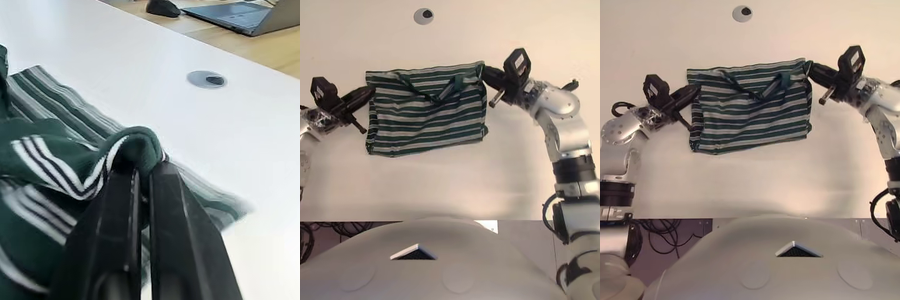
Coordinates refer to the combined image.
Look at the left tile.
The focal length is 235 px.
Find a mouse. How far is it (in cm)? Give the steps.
Pixel: (162, 8)
Edges: (147, 4), (180, 10)
Apparent size = sqrt((180 - 147)^2 + (10 - 4)^2) = 34 px
Real size: about 9.6 cm
Depth = focal length * real size / apparent size = 235 * 9.6 / 34 = 66.4 cm
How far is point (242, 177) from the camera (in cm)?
20.9
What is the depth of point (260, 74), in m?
0.363
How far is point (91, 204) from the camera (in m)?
0.070
